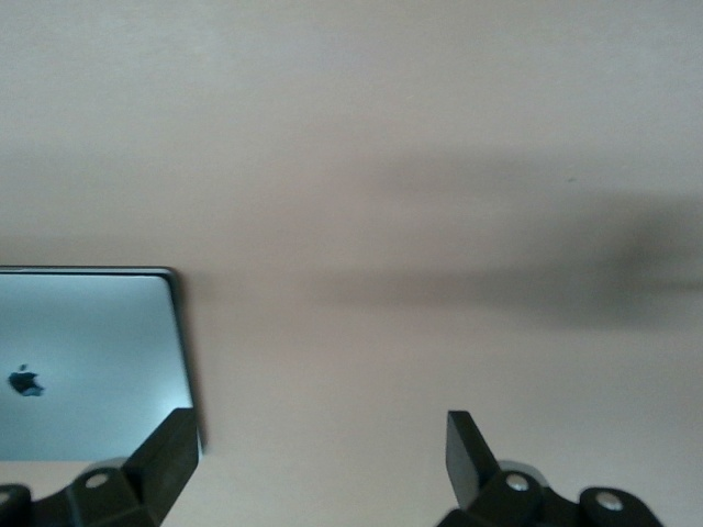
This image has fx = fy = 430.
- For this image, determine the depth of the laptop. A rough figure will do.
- Approximately 39 cm
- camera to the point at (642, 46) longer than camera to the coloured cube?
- I don't see any coloured cube in this image.
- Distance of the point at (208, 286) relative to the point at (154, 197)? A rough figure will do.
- Approximately 9 cm
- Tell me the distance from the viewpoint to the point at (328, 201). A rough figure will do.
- Approximately 34 cm
